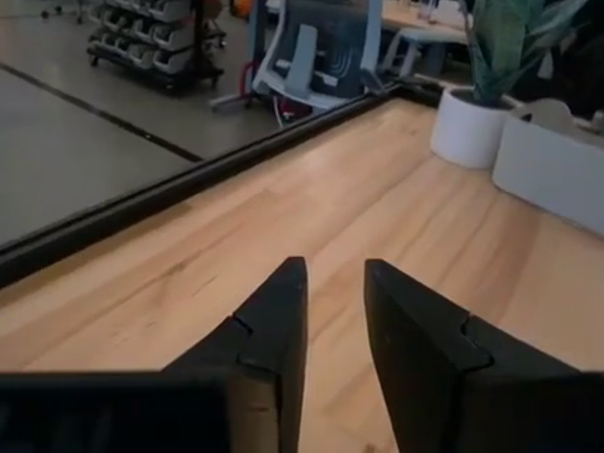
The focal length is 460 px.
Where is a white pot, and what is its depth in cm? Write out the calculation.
Position in the image: (467, 130)
Edges: (457, 162), (475, 105)
Size in the image = sqrt((475 - 457)^2 + (162 - 105)^2) = 60 px
Real size: about 7.3 cm
Distance from the camera = focal length * real size / size in the image = 460 * 7.3 / 60 = 56.0 cm
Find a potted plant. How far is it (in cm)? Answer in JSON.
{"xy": [518, 27], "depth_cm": 49.6}
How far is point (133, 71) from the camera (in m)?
3.574
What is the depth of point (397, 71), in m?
1.854
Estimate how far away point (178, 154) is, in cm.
246.7
